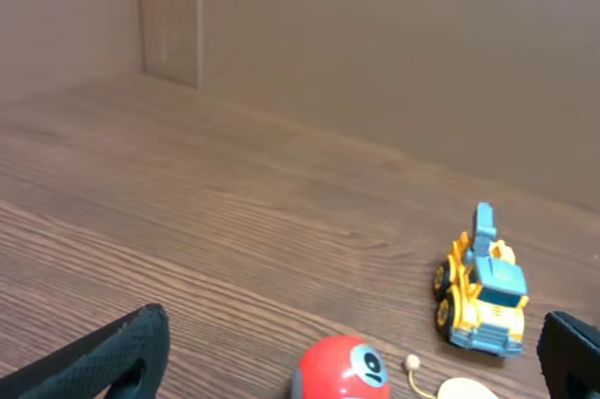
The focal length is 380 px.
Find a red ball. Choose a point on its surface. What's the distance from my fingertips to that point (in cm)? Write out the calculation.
Where the fingertips would meet: pixel (353, 324), depth ≈ 9.5 cm
Red ball: pixel (340, 371), depth ≈ 21.0 cm
Forward = object depth - fingertip depth = 21.0 - 9.5 = 11.5 cm
Right of the fingertips ≈ -0.9 cm
Down from the fingertips ≈ 6.7 cm
Total distance = √(forward² + right² + down²) = √(11.5² + (-0.9)² + 6.7²) = 13.3 cm
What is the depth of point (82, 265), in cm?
29.7
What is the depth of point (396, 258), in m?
0.39
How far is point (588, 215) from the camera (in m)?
0.57
